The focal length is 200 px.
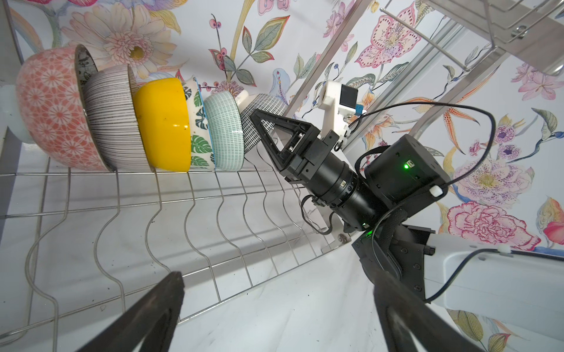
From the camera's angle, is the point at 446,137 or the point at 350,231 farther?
the point at 446,137

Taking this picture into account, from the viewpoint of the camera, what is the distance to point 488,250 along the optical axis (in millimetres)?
181

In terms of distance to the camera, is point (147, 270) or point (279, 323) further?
point (279, 323)

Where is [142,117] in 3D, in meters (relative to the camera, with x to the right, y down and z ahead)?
(-0.133, -0.050, 0.192)

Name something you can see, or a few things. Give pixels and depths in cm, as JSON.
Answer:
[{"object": "black-and-white bowl", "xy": [250, 126], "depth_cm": 25.2}]

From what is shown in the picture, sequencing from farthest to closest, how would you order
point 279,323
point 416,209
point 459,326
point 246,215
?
1. point 459,326
2. point 246,215
3. point 279,323
4. point 416,209

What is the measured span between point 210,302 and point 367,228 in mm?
202

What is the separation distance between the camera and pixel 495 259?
17.2cm

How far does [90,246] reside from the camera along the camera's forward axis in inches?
7.98

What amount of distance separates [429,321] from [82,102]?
247 mm

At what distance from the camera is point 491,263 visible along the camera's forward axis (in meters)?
0.170

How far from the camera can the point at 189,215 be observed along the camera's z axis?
273mm

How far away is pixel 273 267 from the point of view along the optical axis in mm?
295

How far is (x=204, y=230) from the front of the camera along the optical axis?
272 mm

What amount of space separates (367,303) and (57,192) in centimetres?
46.1

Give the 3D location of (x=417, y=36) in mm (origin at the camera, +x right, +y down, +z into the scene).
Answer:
(360, -330, 513)

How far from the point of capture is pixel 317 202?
0.251m

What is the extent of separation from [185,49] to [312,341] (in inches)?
18.53
